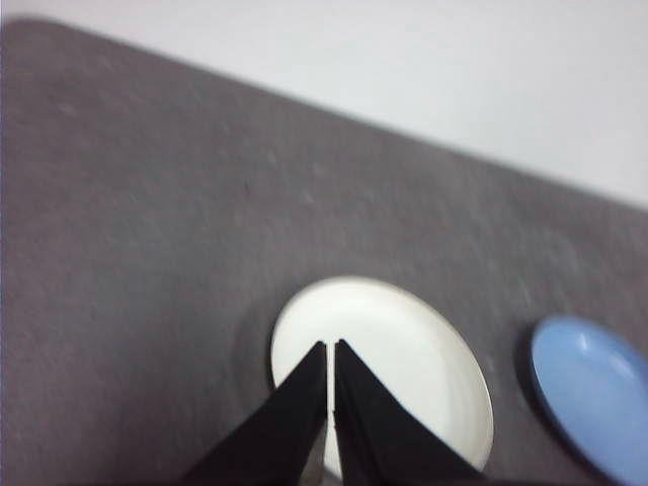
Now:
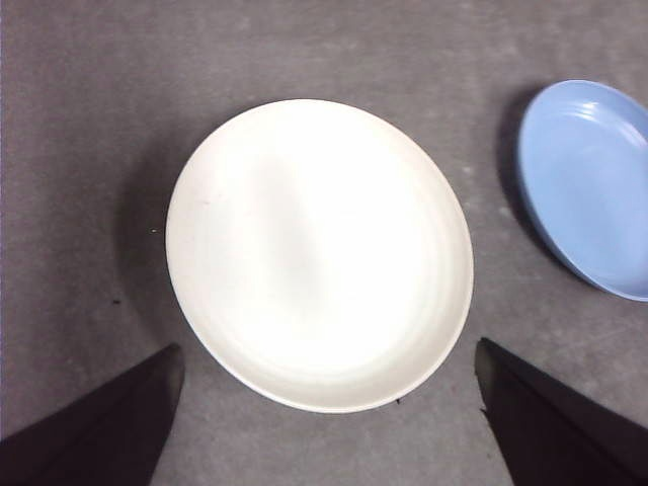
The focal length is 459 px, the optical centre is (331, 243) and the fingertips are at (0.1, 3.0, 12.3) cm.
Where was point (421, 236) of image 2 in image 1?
[452, 398]
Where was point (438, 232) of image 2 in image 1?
[466, 398]
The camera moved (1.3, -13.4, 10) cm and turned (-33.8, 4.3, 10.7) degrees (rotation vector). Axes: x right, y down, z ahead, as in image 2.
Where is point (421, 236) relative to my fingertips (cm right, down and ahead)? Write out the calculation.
In image 1: (452, 398)
Lens distortion: small
With the camera's turn undone = (452, 398) rotated by (33.8, -4.3, -10.7) degrees = (415, 98)
Disparity in y = 98 - 236 = -138 px
Pixels from centre = 98 - 243 = -145 px
Depth = (focal length * move down - pixels from centre * move ahead) / disparity = (459 * (-13.4) - (-145) * 10) / (-138) = (-6150.6 - (-1450)) / (-138) = -4700.6 / (-138) = 34.1 cm
Right of the camera = (x - centre x) * depth / focal length = (421 - 331) * 34.1 / 459 = 6.7 cm
Down from the camera = (y - centre y) * depth / focal length = (236 - 243) * 34.1 / 459 = -0.5 cm
From the fingertips = (right, down, depth) - fingertips = (6.7, -0.5, 34.1) - (0.1, 3.0, 12.3) = (6.6, -3.5, 21.8) cm
If I closed now, would that point be between the fingertips? no
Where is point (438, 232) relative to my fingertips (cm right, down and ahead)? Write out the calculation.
In image 1: (466, 398)
Lens distortion: small
With the camera's turn undone = (466, 398) rotated by (33.8, -4.3, -10.7) degrees = (428, 96)
Disparity in y = 96 - 232 = -136 px
Pixels from centre = 96 - 243 = -147 px
Depth = (focal length * move down - pixels from centre * move ahead) / disparity = (459 * (-13.4) - (-147) * 10) / (-136) = (-6150.6 - (-1470)) / (-136) = -4680.6 / (-136) = 34.4 cm
Right of the camera = (x - centre x) * depth / focal length = (438 - 331) * 34.4 / 459 = 8.0 cm
Down from the camera = (y - centre y) * depth / focal length = (232 - 243) * 34.4 / 459 = -0.8 cm
From the fingertips = (right, down, depth) - fingertips = (8.0, -0.8, 34.4) - (0.1, 3.0, 12.3) = (7.9, -3.8, 22.1) cm
If I closed now, would that point be between the fingertips? no
